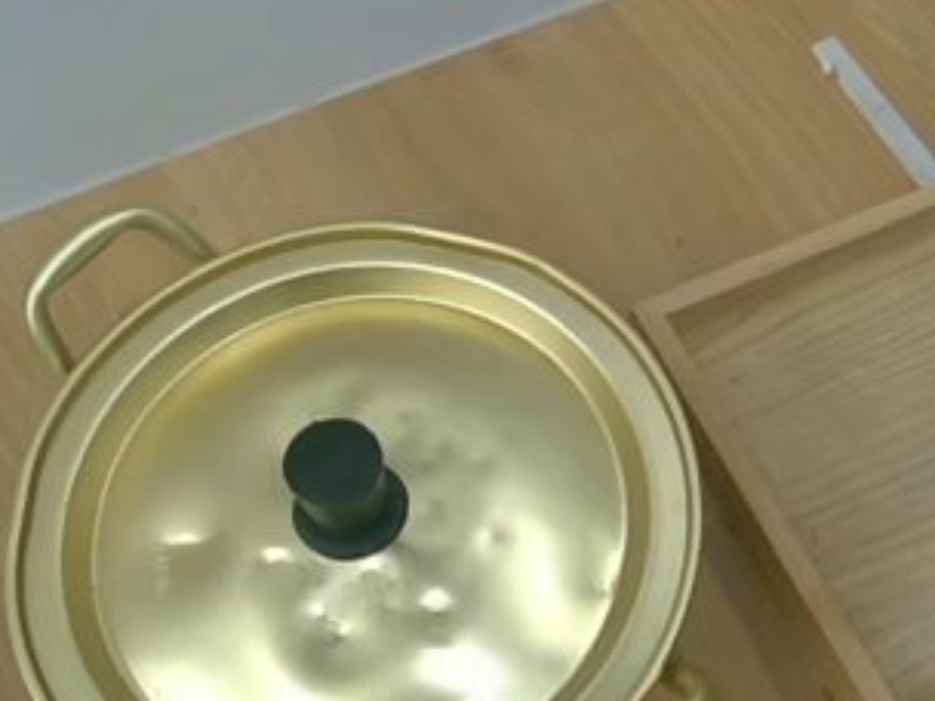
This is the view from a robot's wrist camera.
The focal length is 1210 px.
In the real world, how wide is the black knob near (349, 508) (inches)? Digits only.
0.9
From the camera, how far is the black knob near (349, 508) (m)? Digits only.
0.269
